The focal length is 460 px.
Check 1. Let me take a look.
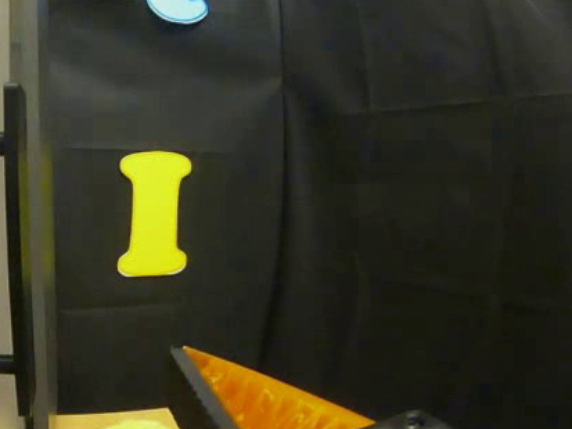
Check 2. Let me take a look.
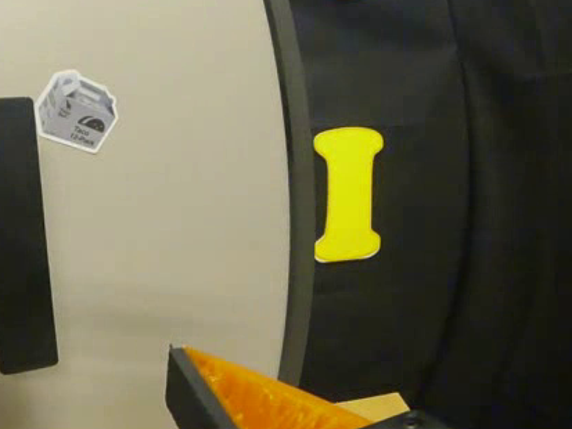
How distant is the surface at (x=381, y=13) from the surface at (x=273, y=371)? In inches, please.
35.7 inches
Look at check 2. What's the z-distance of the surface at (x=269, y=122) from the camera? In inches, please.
12.8 inches
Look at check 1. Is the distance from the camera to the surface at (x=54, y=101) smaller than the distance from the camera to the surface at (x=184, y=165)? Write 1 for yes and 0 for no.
1
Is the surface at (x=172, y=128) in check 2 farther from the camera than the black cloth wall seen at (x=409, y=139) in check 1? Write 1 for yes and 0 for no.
0
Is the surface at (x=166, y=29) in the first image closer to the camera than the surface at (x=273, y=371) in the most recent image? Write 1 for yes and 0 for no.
0
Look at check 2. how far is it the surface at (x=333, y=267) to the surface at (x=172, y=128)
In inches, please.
27.7 inches
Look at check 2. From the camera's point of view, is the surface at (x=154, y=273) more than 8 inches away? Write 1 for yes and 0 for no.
1
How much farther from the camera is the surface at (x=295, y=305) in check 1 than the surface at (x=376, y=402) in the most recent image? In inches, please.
7.6 inches
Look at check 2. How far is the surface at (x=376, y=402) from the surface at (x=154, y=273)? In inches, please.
31.4 inches
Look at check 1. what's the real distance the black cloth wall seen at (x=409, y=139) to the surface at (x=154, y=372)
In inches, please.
31.9 inches
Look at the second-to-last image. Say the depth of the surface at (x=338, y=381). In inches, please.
40.0 inches
